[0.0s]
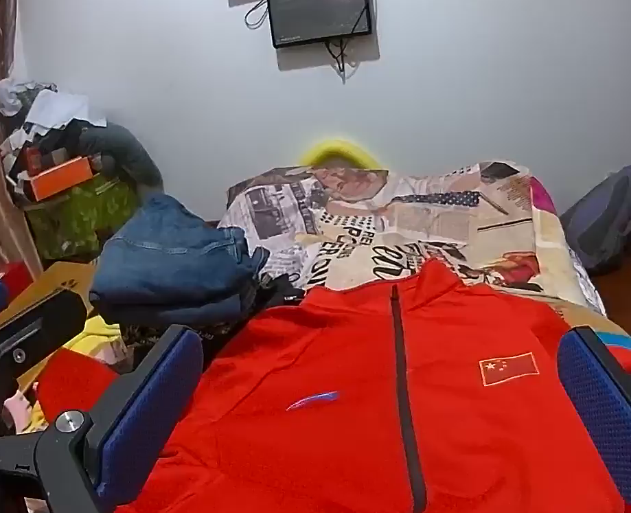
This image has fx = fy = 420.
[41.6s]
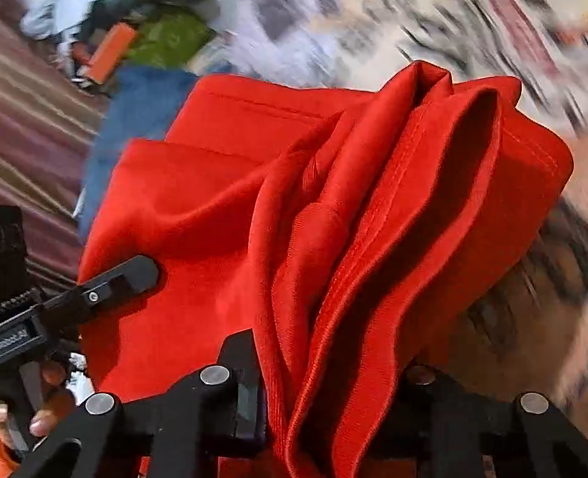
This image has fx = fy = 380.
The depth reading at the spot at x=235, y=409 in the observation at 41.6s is 0.08 meters.
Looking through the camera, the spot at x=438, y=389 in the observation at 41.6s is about 0.08 meters away.
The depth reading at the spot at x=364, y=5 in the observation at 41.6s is 0.46 meters.
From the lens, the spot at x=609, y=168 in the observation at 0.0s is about 1.51 meters away.
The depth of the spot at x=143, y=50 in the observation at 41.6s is 1.36 meters.
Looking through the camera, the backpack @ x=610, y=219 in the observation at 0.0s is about 1.30 meters away.
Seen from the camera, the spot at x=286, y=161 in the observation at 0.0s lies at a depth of 1.78 meters.
